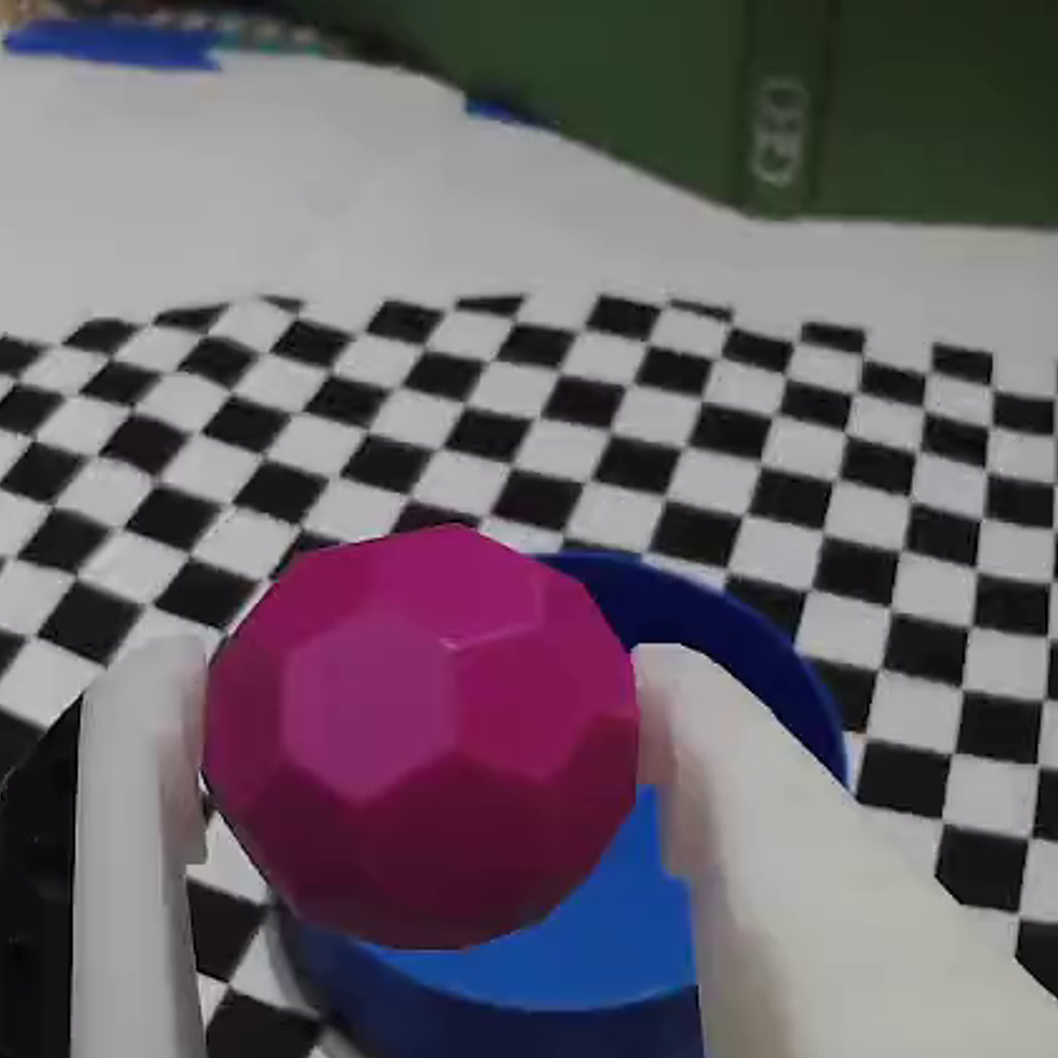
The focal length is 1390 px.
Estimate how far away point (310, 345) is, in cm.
38.5
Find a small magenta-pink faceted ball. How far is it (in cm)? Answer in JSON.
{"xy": [425, 714], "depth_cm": 10.3}
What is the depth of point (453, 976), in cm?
23.5
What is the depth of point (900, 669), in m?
0.295
